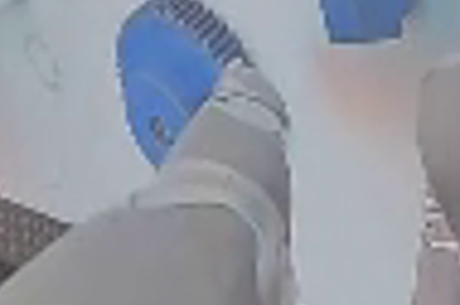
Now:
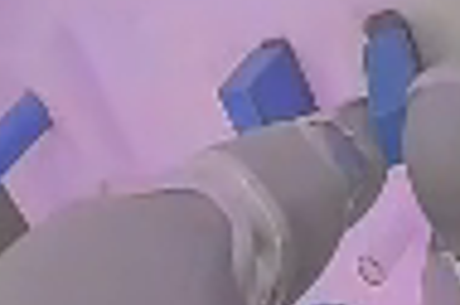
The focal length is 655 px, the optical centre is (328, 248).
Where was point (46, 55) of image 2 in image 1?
out of view
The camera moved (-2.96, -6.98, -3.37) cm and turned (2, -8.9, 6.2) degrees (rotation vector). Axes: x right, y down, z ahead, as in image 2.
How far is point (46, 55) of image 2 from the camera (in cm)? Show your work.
Match in image 1: out of view, so can't triangulate
Estimated depth ≈ 23.7 cm
